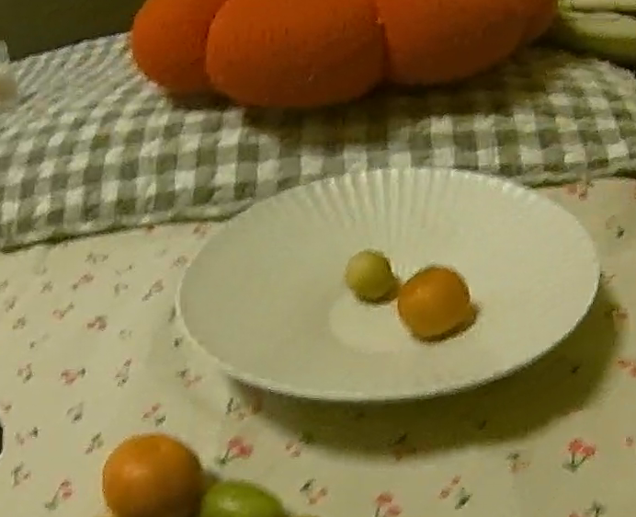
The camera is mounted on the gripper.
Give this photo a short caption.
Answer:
Small round fruits and a plate
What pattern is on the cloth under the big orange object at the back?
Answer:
It has a grey and white checked pattern.
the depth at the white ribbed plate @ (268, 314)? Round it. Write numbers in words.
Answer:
Thirty-six centimetres.
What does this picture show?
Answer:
A white plate holding a small orange fruit and a smaller yellow-green one sits on a floral tablecloth, with more fruit in front and a plump orange object on a checked cloth behind.
